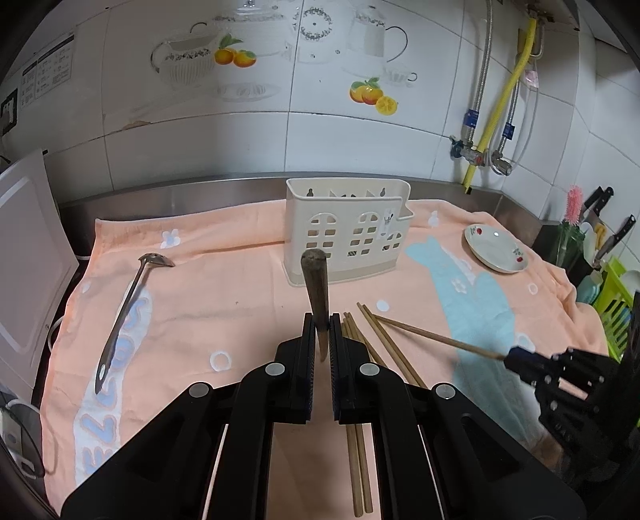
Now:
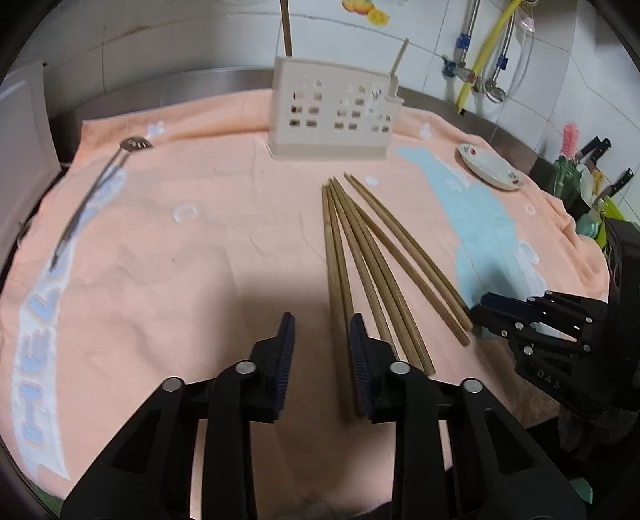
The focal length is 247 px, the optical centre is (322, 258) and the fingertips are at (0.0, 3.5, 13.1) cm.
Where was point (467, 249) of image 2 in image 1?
[462, 364]
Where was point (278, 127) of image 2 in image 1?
[294, 260]
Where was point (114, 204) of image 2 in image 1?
[147, 337]
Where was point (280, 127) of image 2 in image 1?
[296, 260]
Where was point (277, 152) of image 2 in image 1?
[295, 281]
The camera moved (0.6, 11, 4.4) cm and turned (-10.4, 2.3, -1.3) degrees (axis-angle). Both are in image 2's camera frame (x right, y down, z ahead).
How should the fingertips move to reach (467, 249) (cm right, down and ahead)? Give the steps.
In image 1: (462, 364)
Lens distortion: too large to triangulate
Depth by eye ≈ 25.7 cm
Right of the camera ≈ 17.2 cm
Down from the camera ≈ -1.1 cm
Offset = (right, down, depth) − fingertips = (17.2, -1.1, 25.7) − (0.0, 3.5, 13.1) = (17.2, -4.6, 12.6) cm
If I closed now, would that point be between the fingertips? no
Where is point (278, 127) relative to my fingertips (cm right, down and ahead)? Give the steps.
In image 1: (294, 260)
Lens distortion: too large to triangulate
Depth by eye ≈ 28.3 cm
Right of the camera ≈ -5.7 cm
Down from the camera ≈ -17.0 cm
Offset = (right, down, depth) − fingertips = (-5.7, -17.0, 28.3) − (0.0, 3.5, 13.1) = (-5.7, -20.5, 15.2) cm
If I closed now, would that point be between the fingertips? no
